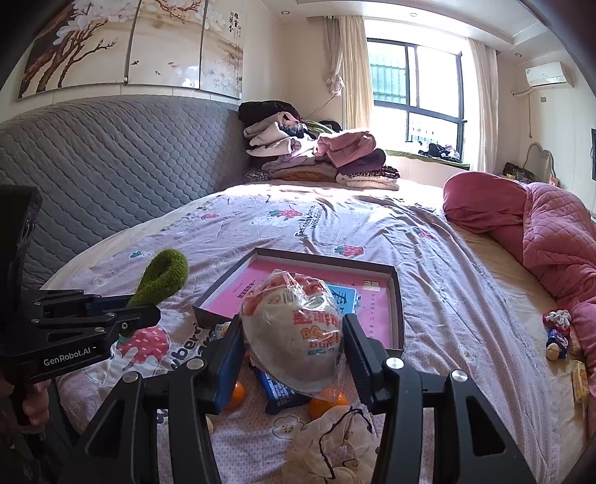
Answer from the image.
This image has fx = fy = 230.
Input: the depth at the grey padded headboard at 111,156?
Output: 572 mm
